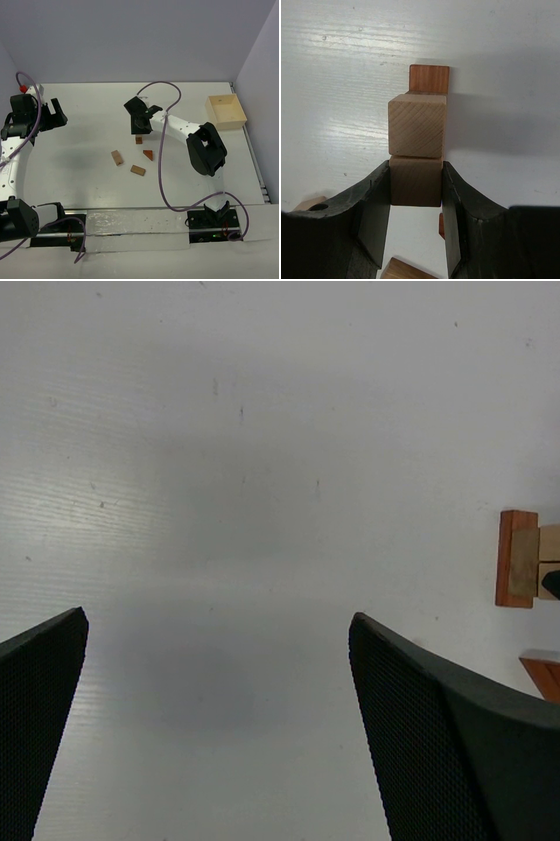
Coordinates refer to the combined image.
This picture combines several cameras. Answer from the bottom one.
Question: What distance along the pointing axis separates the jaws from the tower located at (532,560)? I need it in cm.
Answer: 17.3

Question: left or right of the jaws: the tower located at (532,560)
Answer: right

